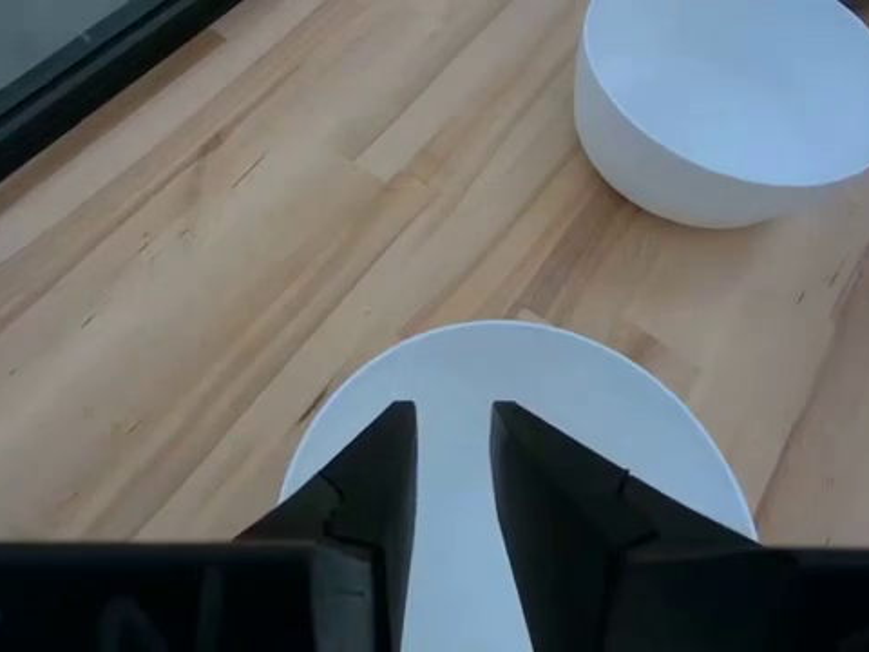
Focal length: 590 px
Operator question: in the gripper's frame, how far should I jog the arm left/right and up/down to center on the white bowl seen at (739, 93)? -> right 186 mm / up 71 mm
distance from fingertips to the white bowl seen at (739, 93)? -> 338 mm
